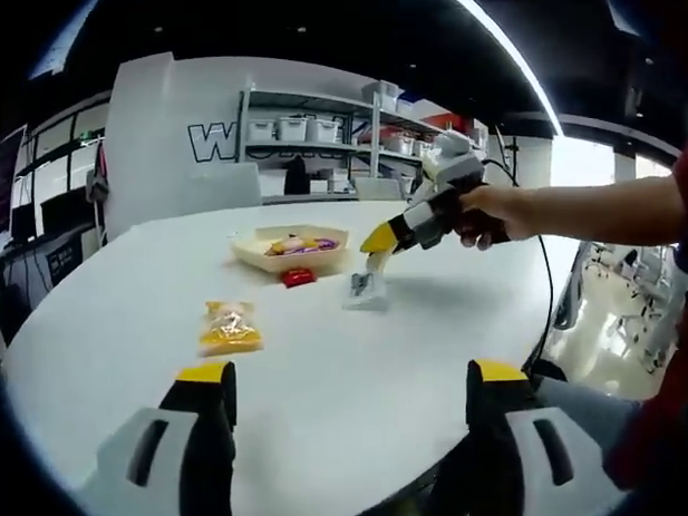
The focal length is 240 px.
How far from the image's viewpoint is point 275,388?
0.14 meters

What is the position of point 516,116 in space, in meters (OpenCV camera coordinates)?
(3.694, -3.081, 3.338)

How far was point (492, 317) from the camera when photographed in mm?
229

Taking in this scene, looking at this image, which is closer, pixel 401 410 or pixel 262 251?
pixel 401 410

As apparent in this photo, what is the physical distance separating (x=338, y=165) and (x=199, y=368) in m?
3.11

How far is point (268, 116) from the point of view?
7.550 ft

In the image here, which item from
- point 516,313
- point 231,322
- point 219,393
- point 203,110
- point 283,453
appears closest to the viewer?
point 219,393

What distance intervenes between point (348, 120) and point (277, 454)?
3363 millimetres

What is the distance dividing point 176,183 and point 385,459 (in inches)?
112.30

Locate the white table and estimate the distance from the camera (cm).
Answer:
(322, 372), 16.2 cm

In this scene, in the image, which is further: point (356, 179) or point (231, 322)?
point (356, 179)

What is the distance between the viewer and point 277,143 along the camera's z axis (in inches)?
79.01

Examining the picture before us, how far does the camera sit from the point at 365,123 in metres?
2.94

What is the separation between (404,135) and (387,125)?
11.94 inches

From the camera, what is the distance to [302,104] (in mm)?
2292

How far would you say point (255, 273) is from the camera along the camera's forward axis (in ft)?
1.09

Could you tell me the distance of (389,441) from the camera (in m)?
0.10

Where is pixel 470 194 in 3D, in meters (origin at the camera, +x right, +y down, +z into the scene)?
(0.141, -0.072, 0.231)
